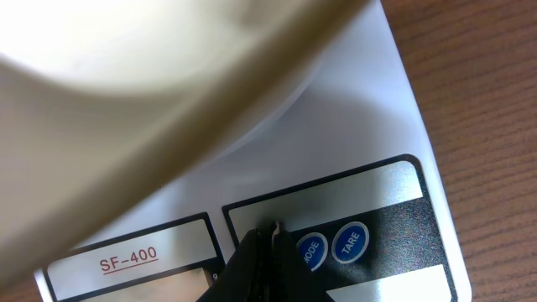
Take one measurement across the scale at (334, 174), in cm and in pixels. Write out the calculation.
Real size ~ 13.3 cm
Edge pixels: (70, 251), (430, 148)
Size in the image = sqrt((430 - 70)**2 + (251 - 148)**2) = 374 px
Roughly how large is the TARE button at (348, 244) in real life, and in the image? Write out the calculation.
Real size ~ 1.5 cm
Edge pixels: (340, 261), (360, 222)
Size in the image = sqrt((360 - 340)**2 + (261 - 222)**2) = 44 px
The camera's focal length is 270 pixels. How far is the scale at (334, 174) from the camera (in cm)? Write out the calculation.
Distance = focal length * real size / size in the image = 270 * 13.3 / 374 = 9.6 cm
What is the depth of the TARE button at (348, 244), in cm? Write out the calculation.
Distance = focal length * real size / size in the image = 270 * 1.5 / 44 = 9.2 cm
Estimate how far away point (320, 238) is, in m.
0.092
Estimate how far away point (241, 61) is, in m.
0.093
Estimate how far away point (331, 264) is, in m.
0.092
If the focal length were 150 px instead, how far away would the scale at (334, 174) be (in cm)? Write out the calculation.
Distance = focal length * real size / size in the image = 150 * 13.3 / 374 = 5.3 cm
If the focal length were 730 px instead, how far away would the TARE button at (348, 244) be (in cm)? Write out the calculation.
Distance = focal length * real size / size in the image = 730 * 1.5 / 44 = 24.9 cm
